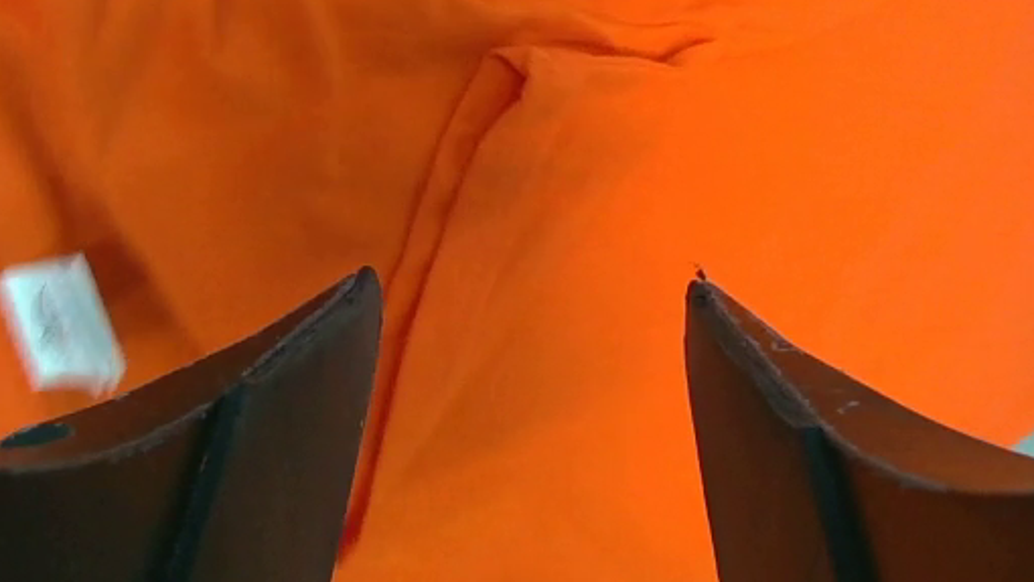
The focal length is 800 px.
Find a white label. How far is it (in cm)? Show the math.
Position in the image: (59, 321)
Endpoints: (35, 262), (85, 389)
Apparent size = √((85 - 35)² + (389 - 262)²) = 136 px
Physical size ≈ 3.0 cm
Distance = focal length · physical size / apparent size = 800 · 3.0 / 136 = 17.6 cm
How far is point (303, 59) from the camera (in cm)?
19.3
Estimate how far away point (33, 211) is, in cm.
17.5
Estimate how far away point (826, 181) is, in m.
0.30
